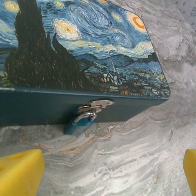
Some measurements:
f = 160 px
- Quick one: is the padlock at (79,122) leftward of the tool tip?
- yes
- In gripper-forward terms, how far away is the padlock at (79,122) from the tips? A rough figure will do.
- ~0.06 metres
